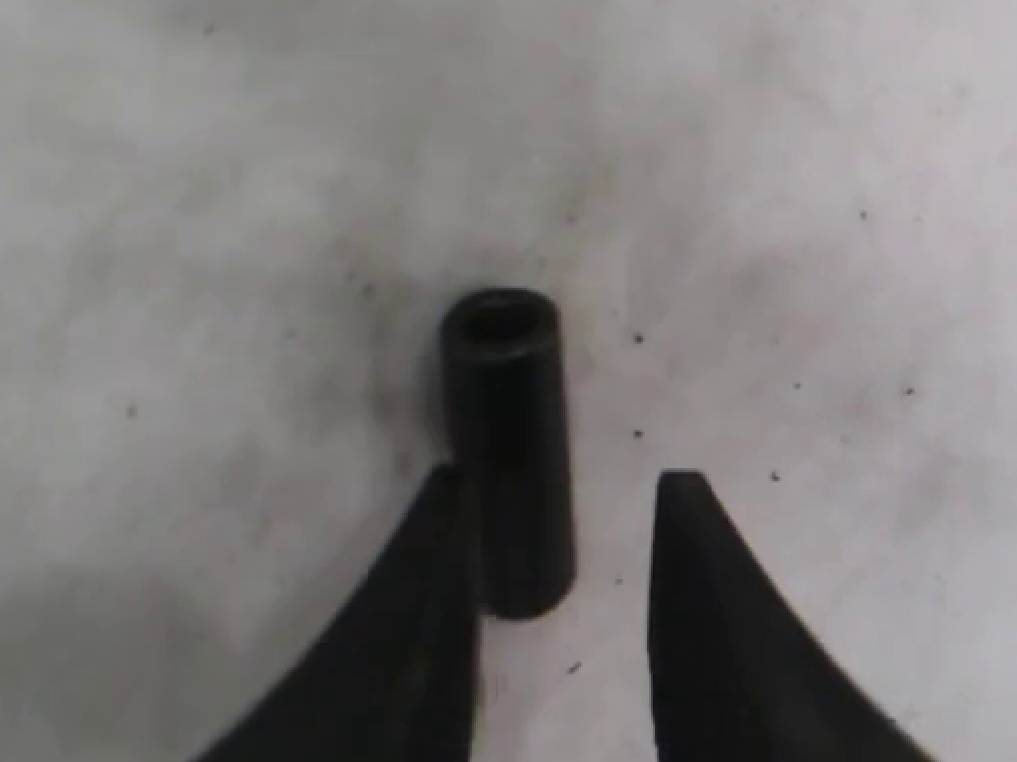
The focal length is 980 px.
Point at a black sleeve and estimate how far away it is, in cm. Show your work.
Location: (510, 442)
Endpoints: (496, 289), (520, 618)
Size in the image = √((520 - 496)² + (618 - 289)²) = 330 px
True size ≈ 5.2 cm
Depth = focal length × true size / size in the image = 980 × 5.2 / 330 = 15.4 cm
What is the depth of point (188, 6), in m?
0.114
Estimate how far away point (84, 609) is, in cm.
12.8
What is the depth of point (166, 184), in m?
0.118
